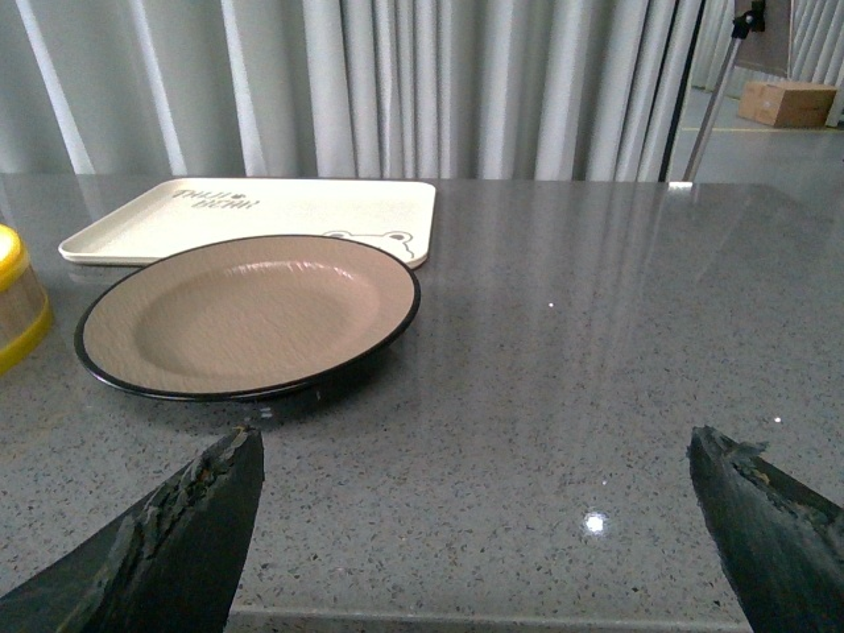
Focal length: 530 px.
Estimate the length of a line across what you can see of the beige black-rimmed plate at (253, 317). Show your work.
True size: about 21.8 cm
Edge pixels: (75, 347), (419, 290)
Size in the image = sqrt((419 - 75)^2 + (347 - 290)^2) = 349 px
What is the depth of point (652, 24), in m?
0.678
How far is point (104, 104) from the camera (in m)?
0.788
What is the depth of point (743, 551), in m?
0.086
